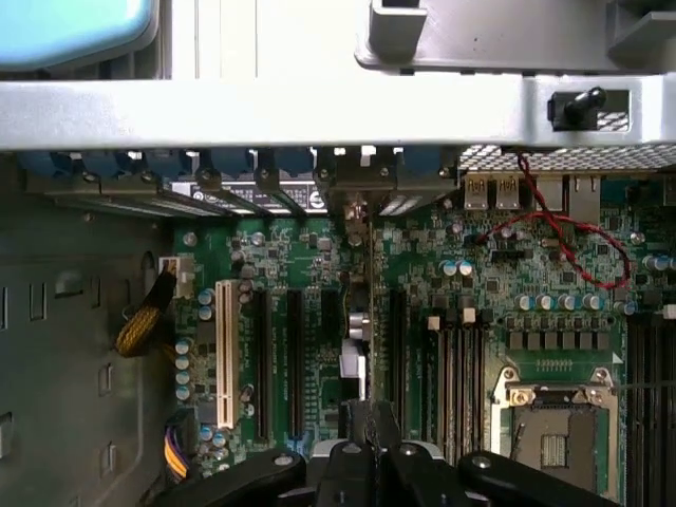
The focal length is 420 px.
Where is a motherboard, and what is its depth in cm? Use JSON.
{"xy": [493, 349], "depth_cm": 25.2}
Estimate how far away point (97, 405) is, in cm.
19.0
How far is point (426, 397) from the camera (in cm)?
25.2
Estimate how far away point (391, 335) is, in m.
0.252
